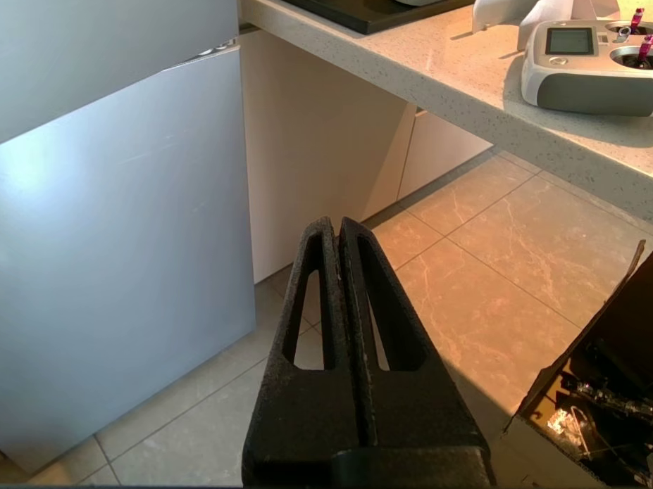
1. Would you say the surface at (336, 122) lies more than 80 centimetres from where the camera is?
Yes.
